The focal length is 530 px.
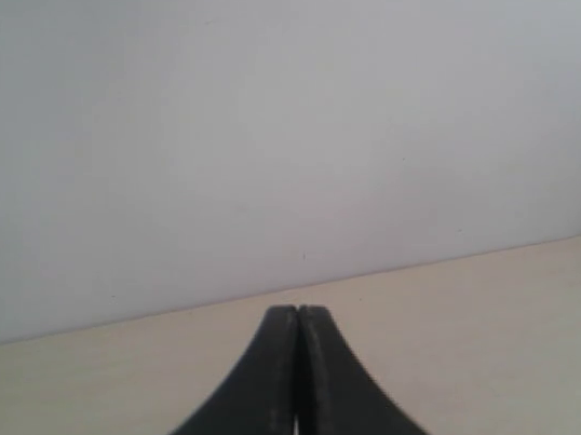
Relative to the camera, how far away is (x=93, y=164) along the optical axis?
0.64 metres

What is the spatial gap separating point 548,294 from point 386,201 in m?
0.24

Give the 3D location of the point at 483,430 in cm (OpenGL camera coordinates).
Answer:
(16.4, -18.0, -45.9)

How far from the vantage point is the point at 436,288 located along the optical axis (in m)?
0.73

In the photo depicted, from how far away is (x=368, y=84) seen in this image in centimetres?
70.9

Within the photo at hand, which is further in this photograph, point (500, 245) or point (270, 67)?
point (500, 245)

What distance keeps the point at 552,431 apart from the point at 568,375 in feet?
0.30

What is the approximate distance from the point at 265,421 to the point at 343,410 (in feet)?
0.04

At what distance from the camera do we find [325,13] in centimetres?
66.2

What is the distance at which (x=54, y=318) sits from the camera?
0.69m

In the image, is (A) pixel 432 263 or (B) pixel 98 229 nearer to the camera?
(B) pixel 98 229

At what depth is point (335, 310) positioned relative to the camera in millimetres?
695

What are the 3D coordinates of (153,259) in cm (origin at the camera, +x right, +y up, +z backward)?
(-17.9, -5.5, -70.2)

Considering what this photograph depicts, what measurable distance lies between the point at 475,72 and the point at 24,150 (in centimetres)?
59.4

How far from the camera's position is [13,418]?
0.53m

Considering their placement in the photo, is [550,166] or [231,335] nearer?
[231,335]

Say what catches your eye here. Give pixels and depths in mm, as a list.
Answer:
- table [515, 325]: 621 mm

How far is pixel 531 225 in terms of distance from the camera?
2.798 ft
